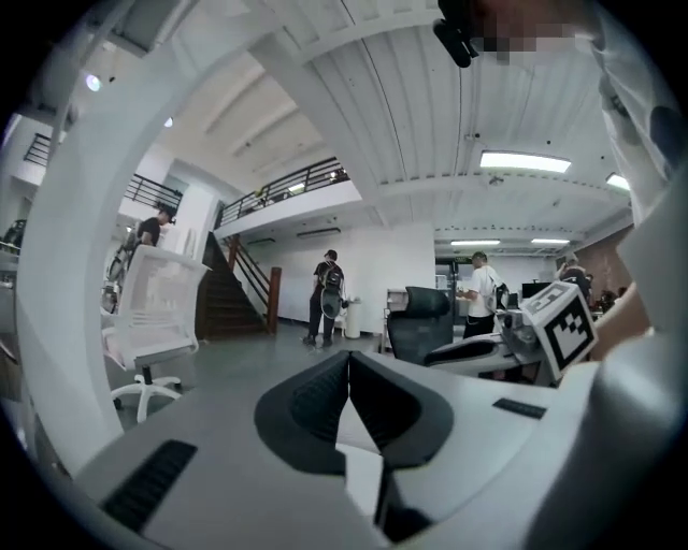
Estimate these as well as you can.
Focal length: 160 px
Find the distance between the spot at pixel (228,260) and the spot at pixel (388,150). (in m) A rough figure will do. Return JSON.
Answer:
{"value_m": 4.2}
Please give distance of the spot at pixel (248,261) from the stairs at (229,295). (in m) A rough figure will do. Return JSON.
Answer:
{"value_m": 1.3}
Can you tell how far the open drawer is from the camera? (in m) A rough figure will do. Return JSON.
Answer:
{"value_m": null}
